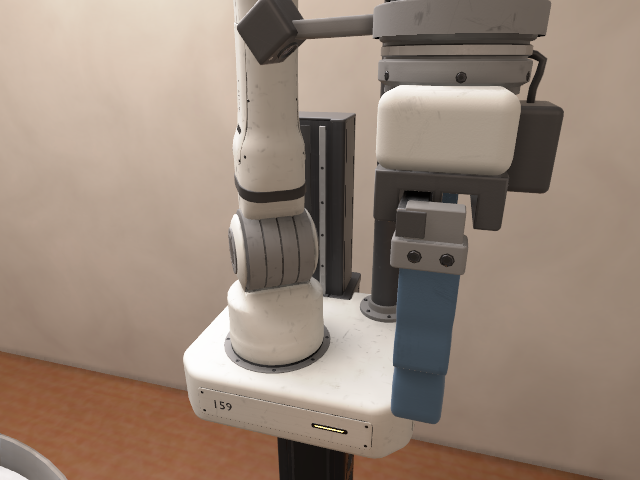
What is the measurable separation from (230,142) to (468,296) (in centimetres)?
95.2

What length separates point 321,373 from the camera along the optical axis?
619 mm

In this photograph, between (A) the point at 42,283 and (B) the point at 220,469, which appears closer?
(B) the point at 220,469

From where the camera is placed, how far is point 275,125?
1.731ft

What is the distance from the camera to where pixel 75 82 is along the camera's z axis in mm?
1584

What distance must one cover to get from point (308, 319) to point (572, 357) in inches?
47.27

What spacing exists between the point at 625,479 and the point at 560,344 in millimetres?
594

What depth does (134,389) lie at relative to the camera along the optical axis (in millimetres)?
2026

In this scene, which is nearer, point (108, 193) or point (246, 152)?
point (246, 152)

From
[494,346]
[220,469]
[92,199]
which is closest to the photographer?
[494,346]

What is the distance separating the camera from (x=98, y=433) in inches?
70.39

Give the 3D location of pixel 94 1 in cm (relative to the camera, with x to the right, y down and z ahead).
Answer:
(-74.1, -78.4, 145.2)

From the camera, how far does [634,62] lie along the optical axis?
43.88 inches

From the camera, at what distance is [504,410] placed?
5.219 feet

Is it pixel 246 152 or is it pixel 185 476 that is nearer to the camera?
pixel 246 152

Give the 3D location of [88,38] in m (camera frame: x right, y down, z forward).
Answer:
(-0.789, -0.687, 1.507)

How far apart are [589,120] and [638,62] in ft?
0.543

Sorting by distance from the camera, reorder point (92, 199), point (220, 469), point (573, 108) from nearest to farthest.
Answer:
1. point (573, 108)
2. point (220, 469)
3. point (92, 199)

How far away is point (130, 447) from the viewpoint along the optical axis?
5.652ft

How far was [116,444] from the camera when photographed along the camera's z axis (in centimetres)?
173.6

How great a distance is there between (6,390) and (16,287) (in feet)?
1.538

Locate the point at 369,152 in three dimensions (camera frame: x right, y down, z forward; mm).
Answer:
(155, -274, 1384)

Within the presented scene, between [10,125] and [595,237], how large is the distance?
211.6 centimetres
